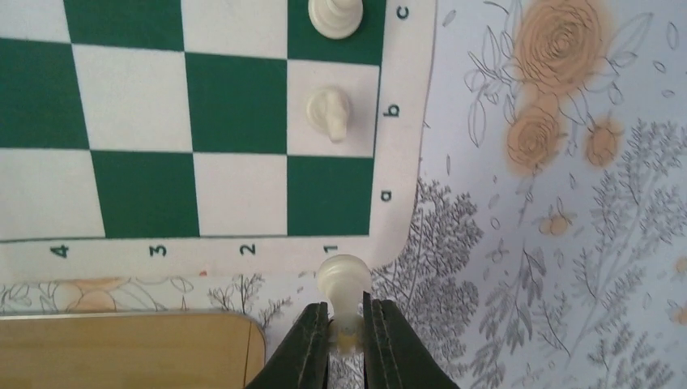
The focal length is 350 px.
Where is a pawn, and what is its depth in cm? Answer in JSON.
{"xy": [342, 26], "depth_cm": 12.9}
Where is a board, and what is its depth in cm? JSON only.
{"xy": [175, 176], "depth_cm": 14.0}
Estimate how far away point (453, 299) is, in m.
0.186
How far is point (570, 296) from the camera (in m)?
0.200
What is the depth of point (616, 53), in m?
0.158
